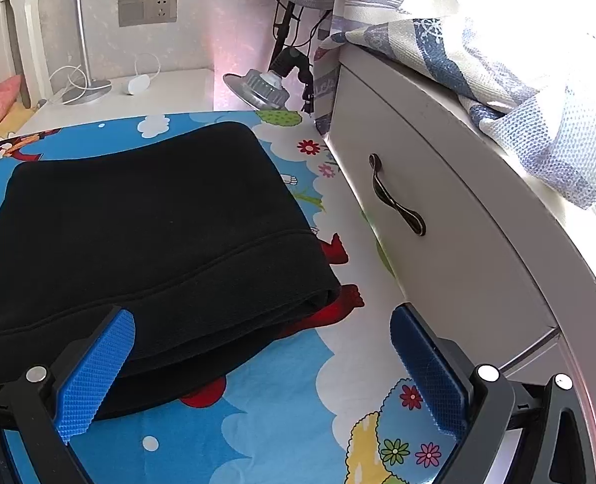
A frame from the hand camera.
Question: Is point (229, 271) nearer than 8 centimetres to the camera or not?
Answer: No.

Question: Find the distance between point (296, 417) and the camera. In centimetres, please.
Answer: 21.1 centimetres.

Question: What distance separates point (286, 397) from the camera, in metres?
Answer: 0.222 metres.

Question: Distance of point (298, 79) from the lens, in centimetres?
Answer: 67.0 centimetres.

